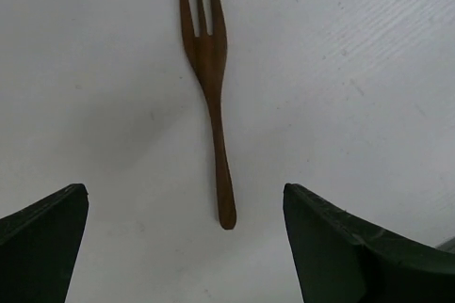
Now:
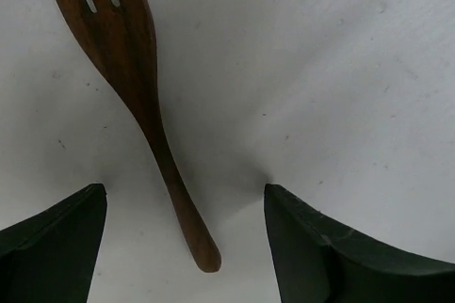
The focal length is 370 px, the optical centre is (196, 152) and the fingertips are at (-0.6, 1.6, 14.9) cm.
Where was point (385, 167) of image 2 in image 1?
[347, 153]
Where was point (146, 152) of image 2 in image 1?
[206, 126]
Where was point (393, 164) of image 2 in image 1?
[352, 151]
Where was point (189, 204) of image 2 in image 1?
[225, 164]
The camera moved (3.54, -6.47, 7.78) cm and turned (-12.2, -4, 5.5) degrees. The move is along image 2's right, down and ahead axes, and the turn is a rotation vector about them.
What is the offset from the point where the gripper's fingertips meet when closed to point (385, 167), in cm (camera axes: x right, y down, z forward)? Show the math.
Same point in image 1: (347, 153)
Lens distortion: small
With the camera's turn undone = (347, 153) rotated by (12.2, 4, -5.5) degrees = (378, 55)
Shift in y = 55 - 167 = -112 px
Pixels from centre = 55 - 152 = -97 px
Depth = (focal length × move down - pixels from centre × move ahead) / shift = (370 × (-6.47) - (-97) × 7.78) / (-112) = (-2393.9 - (-754.66)) / (-112) = -1639.24 / (-112) = 14.6 cm
Right of the camera = (x - centre x) × depth / focal length = (385 - 196) × 14.6 / 370 = 7.5 cm
Down from the camera = (y - centre y) × depth / focal length = (167 - 152) × 14.6 / 370 = 0.6 cm
Offset = (right, down, depth) - fingertips = (7.5, 0.6, 14.6) - (-0.6, 1.6, 14.9) = (8.1, -1.0, -0.3) cm
Between the fingers? no
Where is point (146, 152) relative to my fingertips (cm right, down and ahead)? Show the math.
Same point in image 1: (206, 126)
Lens distortion: small
With the camera's turn undone = (206, 126) rotated by (12.2, 4, -5.5) degrees = (226, 42)
Shift in y = 42 - 152 = -110 px
Pixels from centre = 42 - 152 = -110 px
Depth = (focal length × move down - pixels from centre × move ahead) / shift = (370 × (-6.47) - (-110) × 7.78) / (-110) = (-2393.9 - (-855.8)) / (-110) = -1538.1 / (-110) = 14.0 cm
Right of the camera = (x - centre x) × depth / focal length = (146 - 196) × 14.0 / 370 = -1.9 cm
Down from the camera = (y - centre y) × depth / focal length = (152 - 152) × 14.0 / 370 = 0.0 cm
Offset = (right, down, depth) - fingertips = (-1.9, 0.0, 14.0) - (-0.6, 1.6, 14.9) = (-1.3, -1.6, -0.9) cm
Between the fingers? no
